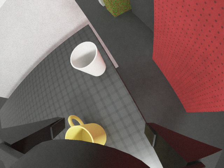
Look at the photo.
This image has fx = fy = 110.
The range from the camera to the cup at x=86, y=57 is 33.0 centimetres.
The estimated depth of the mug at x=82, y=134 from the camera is 31.4 centimetres.
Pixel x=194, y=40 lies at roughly 36.9 centimetres from the camera.
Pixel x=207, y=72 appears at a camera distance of 38.7 centimetres.
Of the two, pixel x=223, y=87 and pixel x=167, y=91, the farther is pixel x=167, y=91.
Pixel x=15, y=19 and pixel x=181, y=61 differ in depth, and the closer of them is pixel x=15, y=19.
